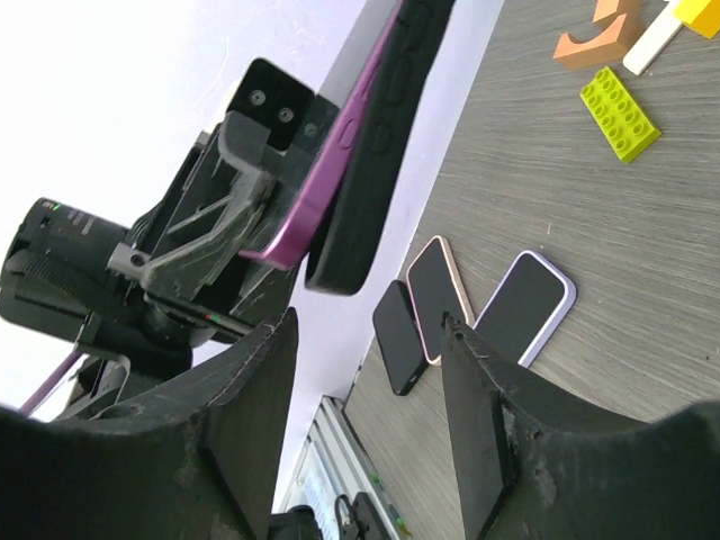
(1) From the wrist camera view, is the purple phone on the gripper's left side? Return JSON.
Solution: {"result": true}
(2) Horizontal alignment with the white bar at column 666, row 25 requires moving which way, left or right? Return JSON.
Solution: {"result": "right"}
(3) How far does the hand need to go straight ahead to be even with the white bar at column 666, row 25? I need it in mm. Return JSON.
Solution: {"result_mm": 303}
